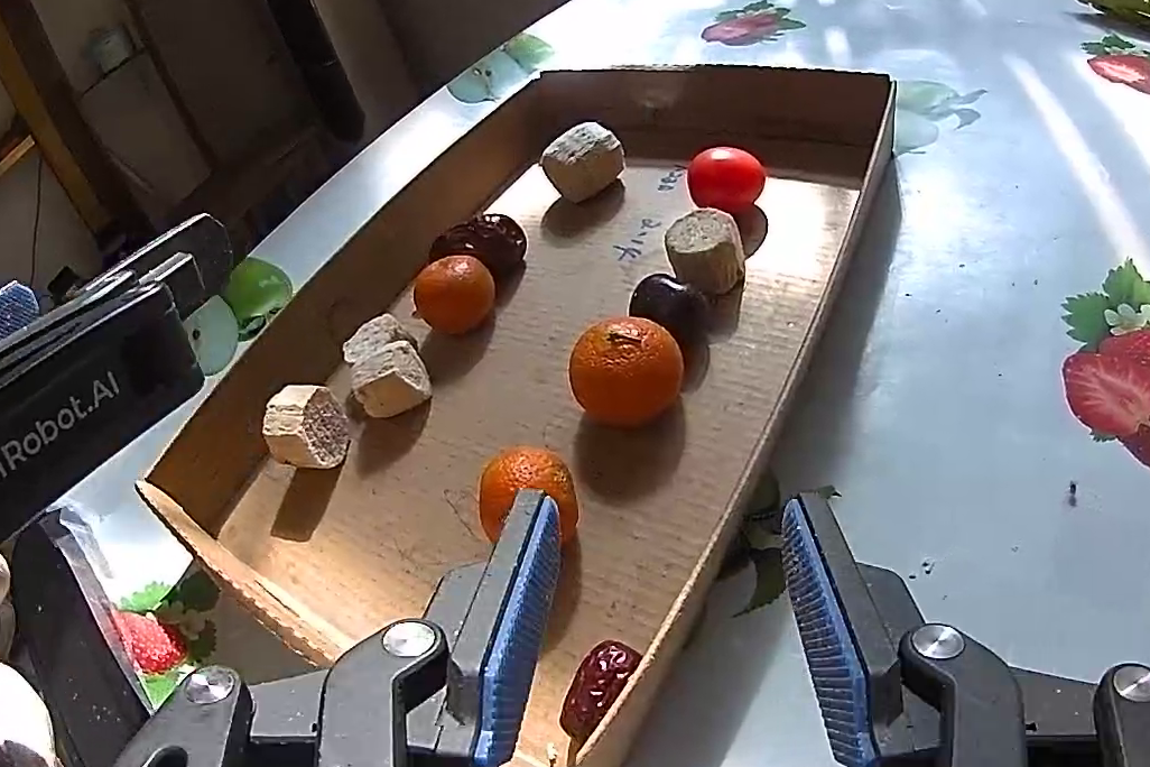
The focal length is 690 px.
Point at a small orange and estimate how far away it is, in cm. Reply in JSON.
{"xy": [622, 361], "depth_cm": 20.5}
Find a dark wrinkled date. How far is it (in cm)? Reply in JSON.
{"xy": [597, 681], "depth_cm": 13.9}
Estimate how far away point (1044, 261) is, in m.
0.24
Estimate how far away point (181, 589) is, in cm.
20.7
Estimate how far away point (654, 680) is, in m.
0.14
